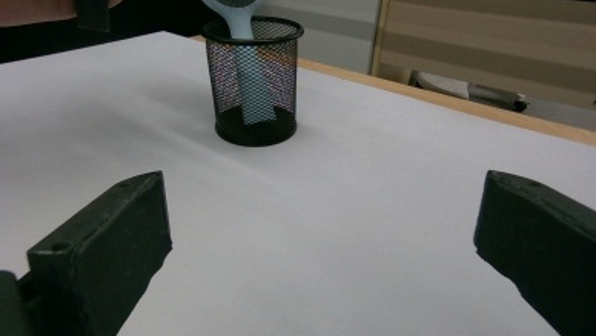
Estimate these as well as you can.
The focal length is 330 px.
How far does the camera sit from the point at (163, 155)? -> 29.5 centimeters
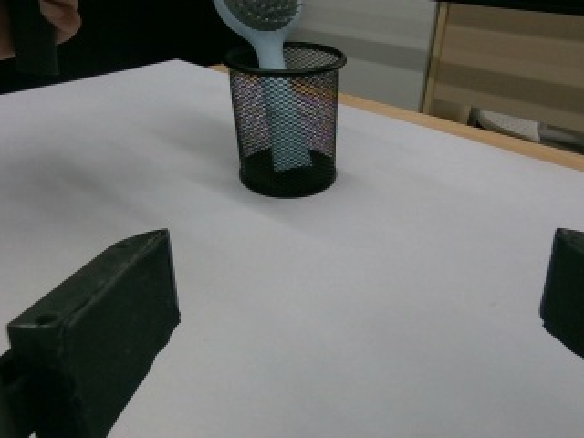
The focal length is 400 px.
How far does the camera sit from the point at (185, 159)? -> 37.1 centimeters
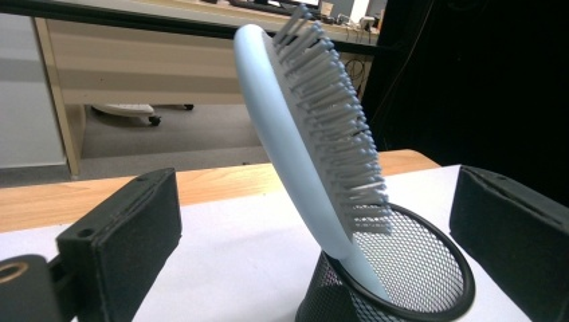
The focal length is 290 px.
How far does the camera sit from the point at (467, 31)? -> 124.4 centimeters
